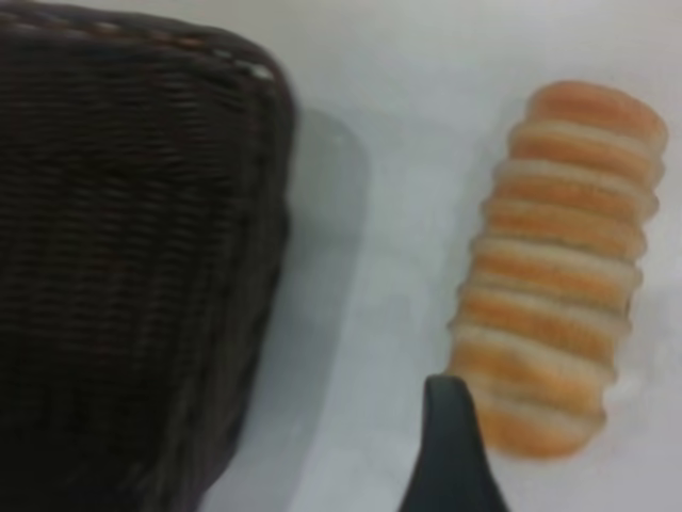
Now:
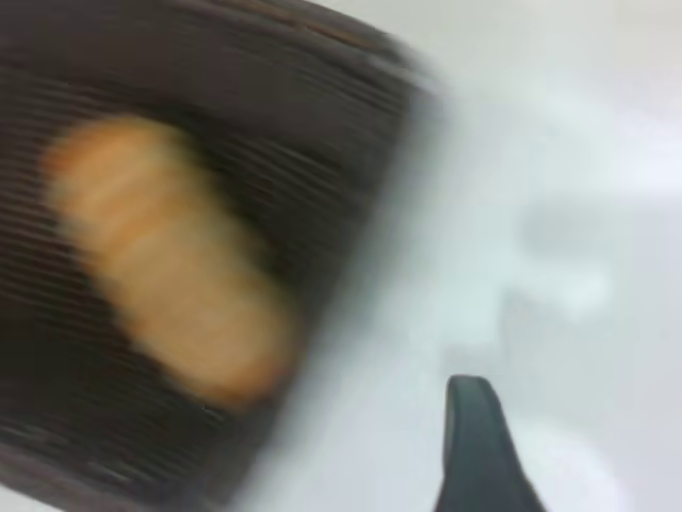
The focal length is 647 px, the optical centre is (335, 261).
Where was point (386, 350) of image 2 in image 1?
[345, 415]
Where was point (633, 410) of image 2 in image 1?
[621, 464]
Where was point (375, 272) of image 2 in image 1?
[329, 330]
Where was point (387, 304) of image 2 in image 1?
[343, 364]
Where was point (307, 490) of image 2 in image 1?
out of view
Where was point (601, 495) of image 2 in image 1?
out of view
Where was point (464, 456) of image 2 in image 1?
on the gripper
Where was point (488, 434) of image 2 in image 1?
on the gripper
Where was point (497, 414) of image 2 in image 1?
on the gripper
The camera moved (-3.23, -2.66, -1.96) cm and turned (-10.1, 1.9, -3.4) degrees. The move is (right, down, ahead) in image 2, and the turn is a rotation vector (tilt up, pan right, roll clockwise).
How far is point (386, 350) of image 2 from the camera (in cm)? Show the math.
Same point in image 1: (345, 415)
Lens distortion: small
With the camera's turn undone = (345, 415) rotated by (10.1, -1.9, 3.4) degrees = (318, 298)
Shift in x = 318 - 386 = -68 px
Pixels from centre = 318 - 335 = -17 px
Depth = (focal length × move right - pixels from centre × move ahead) / shift = (647 × (-3.23) - (-17) × (-1.96)) / (-68) = (-2089.81 - 33.32) / (-68) = -2123.13 / (-68) = 31.2 cm
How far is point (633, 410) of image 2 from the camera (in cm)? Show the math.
Same point in image 1: (621, 464)
Lens distortion: small
With the camera's turn undone = (621, 464) rotated by (10.1, -1.9, 3.4) degrees = (576, 357)
Shift in x = 576 - 633 = -57 px
Pixels from centre = 576 - 335 = 241 px
Depth = (focal length × move right - pixels from centre × move ahead) / shift = (647 × (-3.23) - 241 × (-1.96)) / (-57) = (-2089.81 - (-472.36)) / (-57) = -1617.45 / (-57) = 28.4 cm
